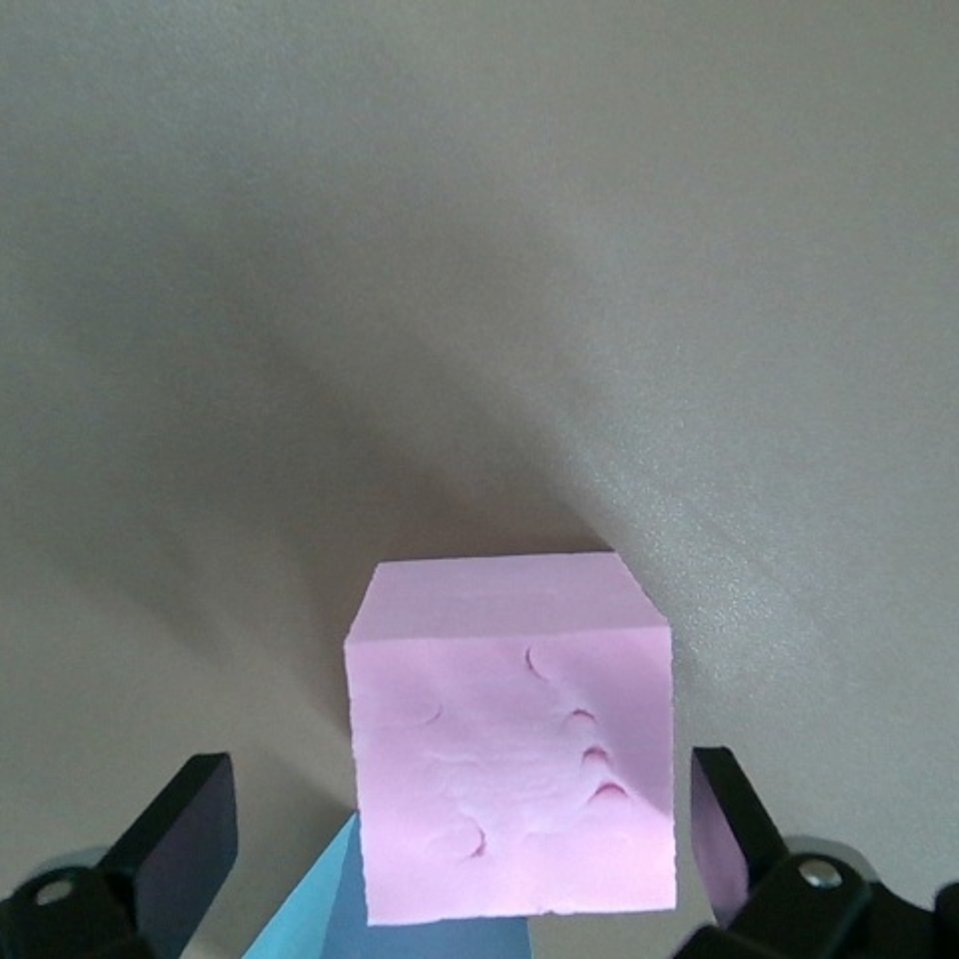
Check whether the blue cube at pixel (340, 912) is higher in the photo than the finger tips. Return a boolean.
False.

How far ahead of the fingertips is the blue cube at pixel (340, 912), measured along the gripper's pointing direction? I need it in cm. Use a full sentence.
Looking down the gripper's axis, the fingertips are behind the blue cube at pixel (340, 912) by 0.9 cm.

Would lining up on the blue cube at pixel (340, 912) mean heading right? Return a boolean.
false

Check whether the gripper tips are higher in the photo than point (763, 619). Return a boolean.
False.

